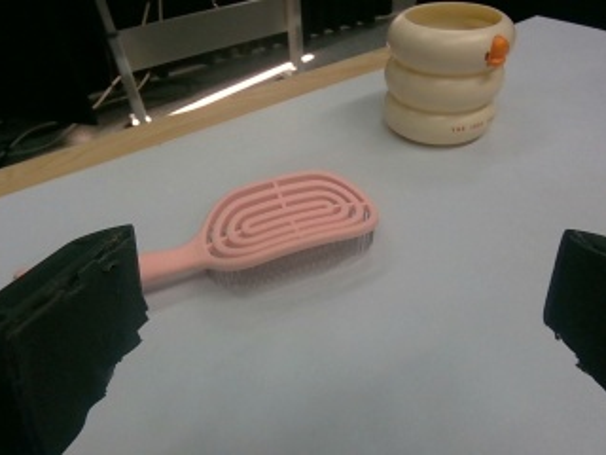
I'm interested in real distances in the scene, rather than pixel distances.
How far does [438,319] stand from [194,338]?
0.141 metres

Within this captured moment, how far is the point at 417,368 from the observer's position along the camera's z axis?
0.214 meters

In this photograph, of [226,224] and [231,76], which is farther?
[231,76]

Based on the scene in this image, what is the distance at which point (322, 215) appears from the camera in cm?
26.4

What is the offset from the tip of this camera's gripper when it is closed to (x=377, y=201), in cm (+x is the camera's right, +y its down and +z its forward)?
(4.7, -2.6, 20.5)

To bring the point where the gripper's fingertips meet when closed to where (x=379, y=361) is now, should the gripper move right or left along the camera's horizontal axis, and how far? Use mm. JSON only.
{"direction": "right", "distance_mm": 30}

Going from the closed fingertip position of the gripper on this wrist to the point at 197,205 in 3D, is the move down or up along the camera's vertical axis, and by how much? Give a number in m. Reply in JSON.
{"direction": "up", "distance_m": 0.024}

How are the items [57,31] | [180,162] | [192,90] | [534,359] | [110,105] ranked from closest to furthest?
[534,359] → [180,162] → [57,31] → [110,105] → [192,90]

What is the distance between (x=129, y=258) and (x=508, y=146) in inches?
14.35

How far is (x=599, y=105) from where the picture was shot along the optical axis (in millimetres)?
409

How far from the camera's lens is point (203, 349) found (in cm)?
23.0

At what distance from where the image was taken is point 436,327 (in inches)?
9.14

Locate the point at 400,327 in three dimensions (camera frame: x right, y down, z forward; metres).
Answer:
(0.056, 0.057, 0.234)

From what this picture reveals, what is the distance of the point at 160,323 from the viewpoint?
24.5 cm

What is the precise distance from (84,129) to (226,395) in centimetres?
176.8

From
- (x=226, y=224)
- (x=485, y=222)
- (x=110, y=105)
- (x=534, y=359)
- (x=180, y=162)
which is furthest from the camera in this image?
(x=110, y=105)

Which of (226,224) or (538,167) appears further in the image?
(538,167)

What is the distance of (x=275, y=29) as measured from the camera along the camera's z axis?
1.773 metres

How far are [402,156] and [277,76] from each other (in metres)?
1.734

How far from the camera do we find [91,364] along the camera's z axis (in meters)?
0.071

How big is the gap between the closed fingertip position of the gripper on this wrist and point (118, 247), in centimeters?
5.7

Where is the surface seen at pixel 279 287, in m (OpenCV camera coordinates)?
(-0.015, 0.038, 0.260)

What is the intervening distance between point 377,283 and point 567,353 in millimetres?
107

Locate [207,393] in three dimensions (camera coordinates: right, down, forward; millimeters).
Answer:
(-49, 85, 211)

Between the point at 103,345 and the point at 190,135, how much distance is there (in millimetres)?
367

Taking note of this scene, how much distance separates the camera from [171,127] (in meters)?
0.470
